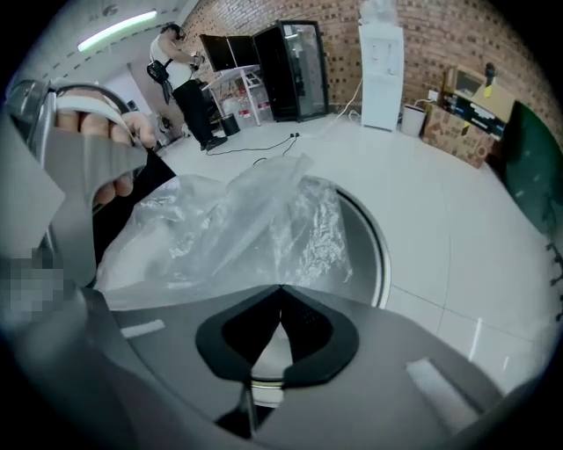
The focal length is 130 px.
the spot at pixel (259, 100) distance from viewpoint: 136.2 centimetres
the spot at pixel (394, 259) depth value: 33.5 centimetres
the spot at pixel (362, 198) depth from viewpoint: 49.5 centimetres
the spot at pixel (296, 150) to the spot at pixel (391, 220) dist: 70.2 centimetres
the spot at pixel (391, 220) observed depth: 40.9 centimetres
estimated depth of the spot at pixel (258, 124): 146.3 centimetres
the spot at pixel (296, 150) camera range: 83.1 centimetres
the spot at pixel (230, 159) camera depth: 100.2 centimetres
